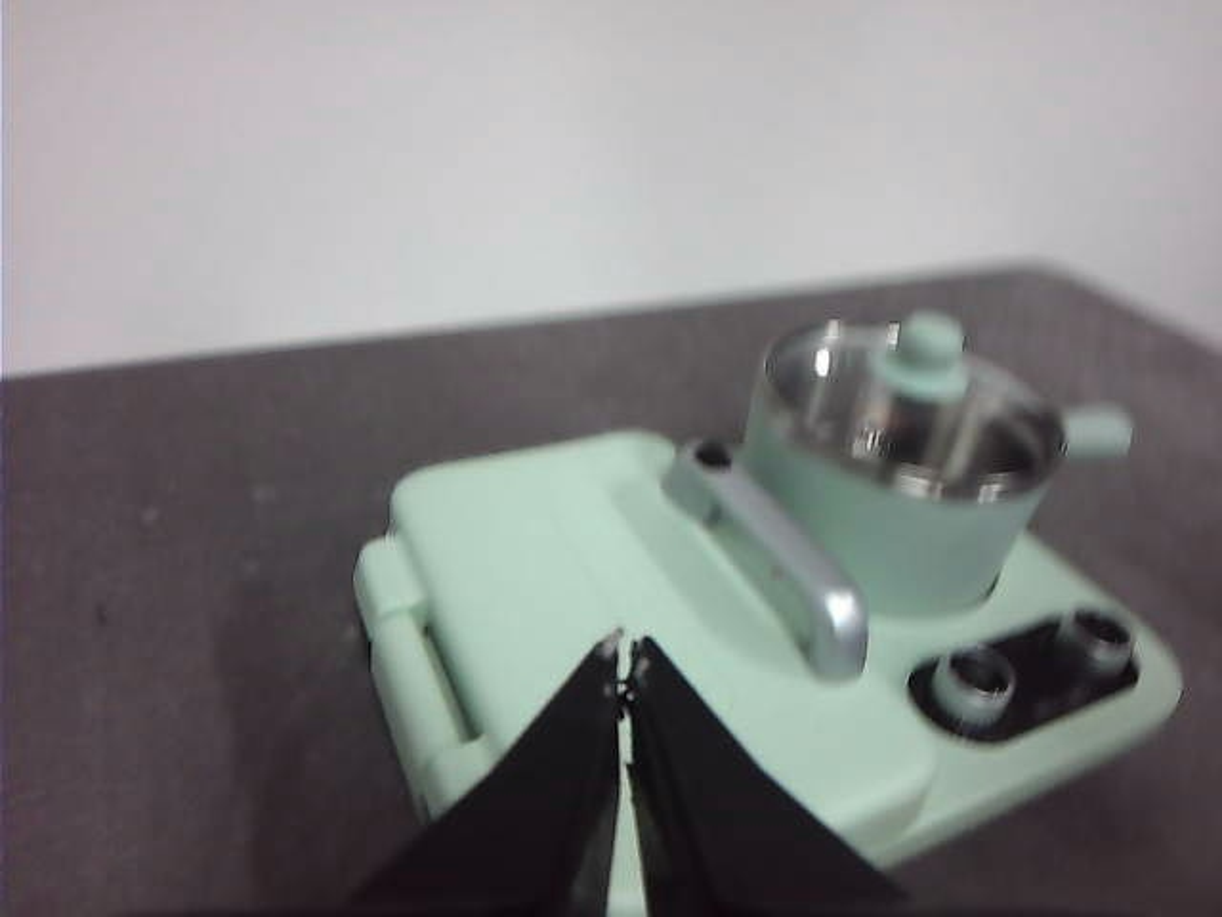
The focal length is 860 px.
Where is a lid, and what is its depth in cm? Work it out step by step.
Position in the image: (892, 402)
Edges: (785, 336), (1051, 469)
Span in the image = sqrt((1051 - 785)^2 + (469 - 336)^2) = 297 px
Physical span ≈ 15.3 cm
Distance from the camera = focal length * physical span / span in the image = 860 * 15.3 / 297 = 44.3 cm
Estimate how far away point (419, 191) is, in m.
0.70
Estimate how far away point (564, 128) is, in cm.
73.1
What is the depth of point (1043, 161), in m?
1.02
